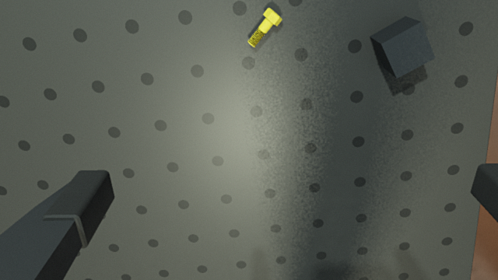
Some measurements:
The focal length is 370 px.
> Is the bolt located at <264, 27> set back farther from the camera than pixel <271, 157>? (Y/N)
N
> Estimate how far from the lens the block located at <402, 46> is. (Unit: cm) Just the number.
27.8
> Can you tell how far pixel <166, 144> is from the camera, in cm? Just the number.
35.1
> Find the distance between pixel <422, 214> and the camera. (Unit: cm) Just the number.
38.2
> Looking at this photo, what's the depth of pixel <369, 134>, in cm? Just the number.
34.3
